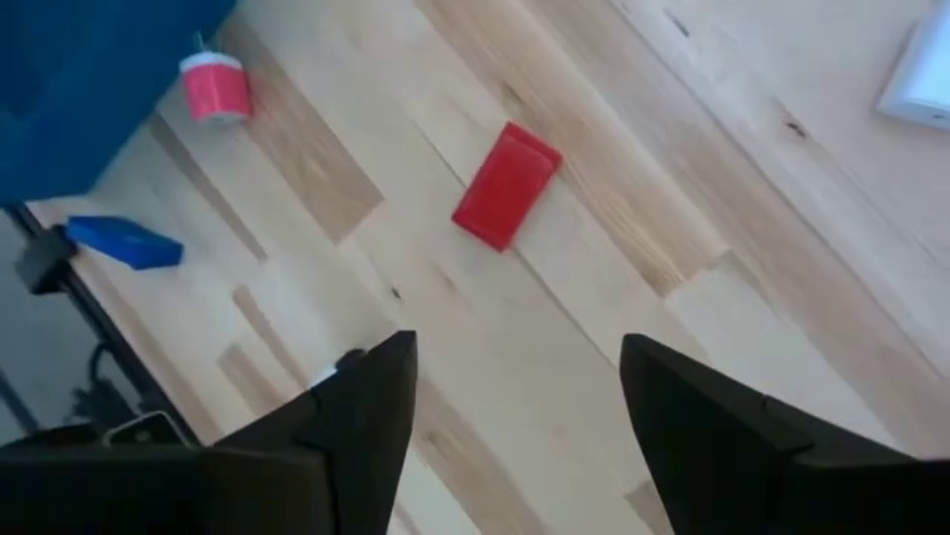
| the red block axial distance ahead of gripper | 16.4 centimetres |
